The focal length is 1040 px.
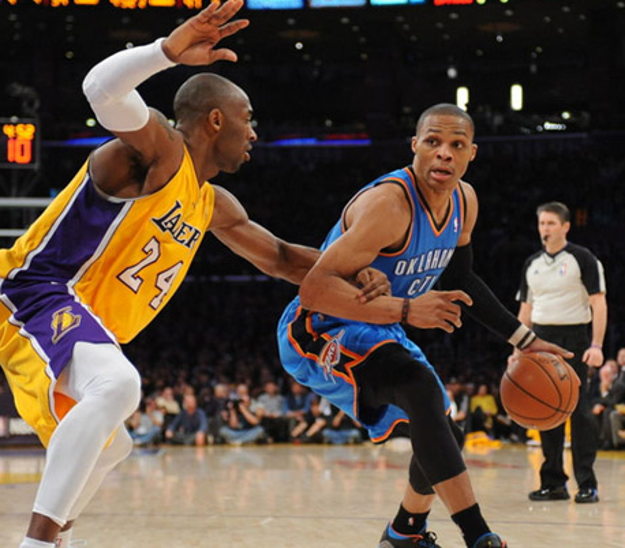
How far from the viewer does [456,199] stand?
13.9ft

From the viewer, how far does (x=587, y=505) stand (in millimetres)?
6649

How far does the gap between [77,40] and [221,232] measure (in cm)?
2611

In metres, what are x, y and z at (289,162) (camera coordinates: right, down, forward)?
(-0.60, -2.98, 27.77)

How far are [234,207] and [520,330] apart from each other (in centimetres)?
130

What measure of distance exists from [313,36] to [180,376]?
1308 cm

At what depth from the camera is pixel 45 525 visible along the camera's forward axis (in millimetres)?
3076

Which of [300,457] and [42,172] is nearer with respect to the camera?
[300,457]

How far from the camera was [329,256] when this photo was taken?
3.77m

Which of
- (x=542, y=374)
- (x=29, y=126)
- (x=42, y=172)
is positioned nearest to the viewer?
(x=542, y=374)

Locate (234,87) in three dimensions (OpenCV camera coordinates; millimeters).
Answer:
(-279, -662, 3684)

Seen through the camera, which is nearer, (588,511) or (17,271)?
(17,271)

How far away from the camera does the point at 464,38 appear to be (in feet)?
94.7

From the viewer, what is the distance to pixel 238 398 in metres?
15.7

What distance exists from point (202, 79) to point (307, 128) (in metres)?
24.1

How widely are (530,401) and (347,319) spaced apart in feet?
3.19

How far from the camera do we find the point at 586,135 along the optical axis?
2612cm

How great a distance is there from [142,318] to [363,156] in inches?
934

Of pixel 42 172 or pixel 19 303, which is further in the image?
pixel 42 172

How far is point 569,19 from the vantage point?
27064mm

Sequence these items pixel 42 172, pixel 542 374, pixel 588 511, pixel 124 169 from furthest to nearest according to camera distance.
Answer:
pixel 42 172 → pixel 588 511 → pixel 542 374 → pixel 124 169

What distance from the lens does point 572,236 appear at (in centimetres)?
2374

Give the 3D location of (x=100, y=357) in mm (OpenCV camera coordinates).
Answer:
(-664, 263, 3225)
